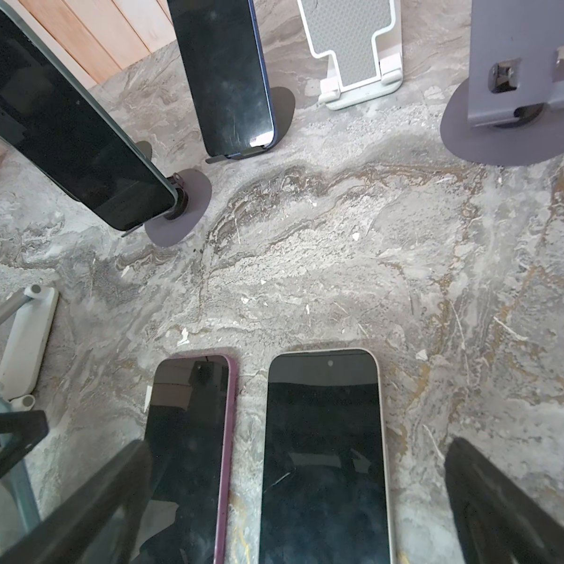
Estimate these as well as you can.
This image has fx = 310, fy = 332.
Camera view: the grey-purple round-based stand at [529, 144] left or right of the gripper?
Right
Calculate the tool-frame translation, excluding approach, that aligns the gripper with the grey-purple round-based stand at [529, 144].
14.6 cm to the right, then 6.9 cm up
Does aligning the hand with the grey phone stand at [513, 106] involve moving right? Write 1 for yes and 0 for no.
1
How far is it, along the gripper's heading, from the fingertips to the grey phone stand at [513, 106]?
12.1 cm
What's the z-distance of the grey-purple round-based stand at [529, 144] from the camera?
19.3 cm
